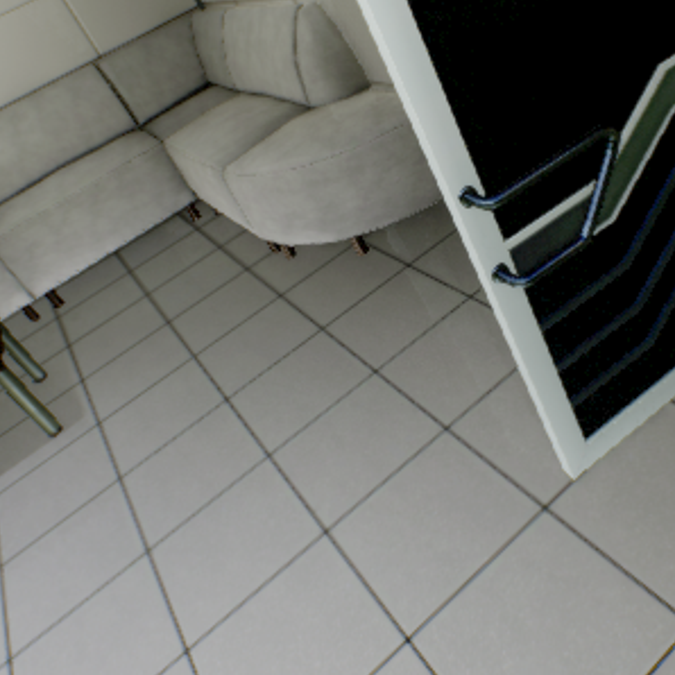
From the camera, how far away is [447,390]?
260cm

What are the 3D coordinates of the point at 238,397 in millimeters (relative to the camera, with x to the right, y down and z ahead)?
(-389, 230, 3190)

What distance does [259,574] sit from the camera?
2390 mm

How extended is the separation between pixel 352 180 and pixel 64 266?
233 cm

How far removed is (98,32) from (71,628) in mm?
4105

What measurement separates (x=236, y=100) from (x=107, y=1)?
1390 mm

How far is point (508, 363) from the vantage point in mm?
2551

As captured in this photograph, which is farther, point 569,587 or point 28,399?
point 28,399

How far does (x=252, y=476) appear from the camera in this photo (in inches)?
109

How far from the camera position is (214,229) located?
15.8ft

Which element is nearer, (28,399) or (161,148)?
(28,399)

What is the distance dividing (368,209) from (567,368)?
1.70m

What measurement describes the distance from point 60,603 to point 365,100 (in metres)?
2.44

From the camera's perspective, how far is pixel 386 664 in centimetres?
195

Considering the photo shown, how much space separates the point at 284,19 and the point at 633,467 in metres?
2.91

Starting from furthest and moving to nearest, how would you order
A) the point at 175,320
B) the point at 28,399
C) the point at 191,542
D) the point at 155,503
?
1. the point at 175,320
2. the point at 28,399
3. the point at 155,503
4. the point at 191,542

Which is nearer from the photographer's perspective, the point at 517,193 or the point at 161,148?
the point at 517,193

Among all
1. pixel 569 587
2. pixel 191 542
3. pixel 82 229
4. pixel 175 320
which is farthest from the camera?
pixel 82 229

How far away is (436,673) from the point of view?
6.11 feet

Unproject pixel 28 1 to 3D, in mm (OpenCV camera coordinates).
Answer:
(-2037, -2279, 4949)

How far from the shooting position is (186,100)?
5.32 metres

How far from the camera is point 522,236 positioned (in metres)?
1.65

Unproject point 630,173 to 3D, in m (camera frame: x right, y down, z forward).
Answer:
(0.74, -0.41, 1.70)
